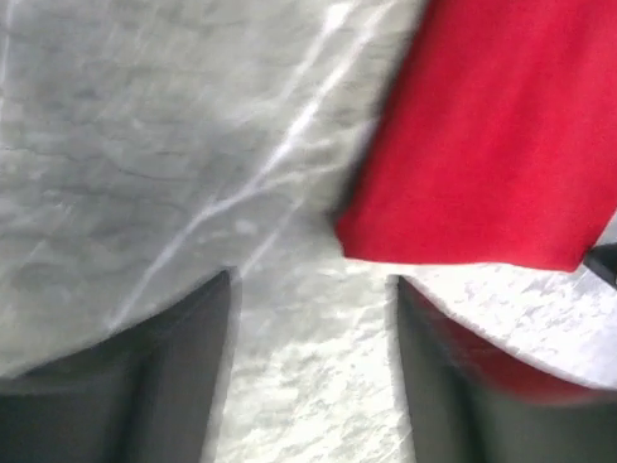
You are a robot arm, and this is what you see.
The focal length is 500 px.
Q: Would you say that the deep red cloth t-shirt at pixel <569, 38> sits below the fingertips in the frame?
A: No
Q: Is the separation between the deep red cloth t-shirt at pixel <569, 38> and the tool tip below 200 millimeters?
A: Yes
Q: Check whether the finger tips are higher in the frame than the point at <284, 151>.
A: No
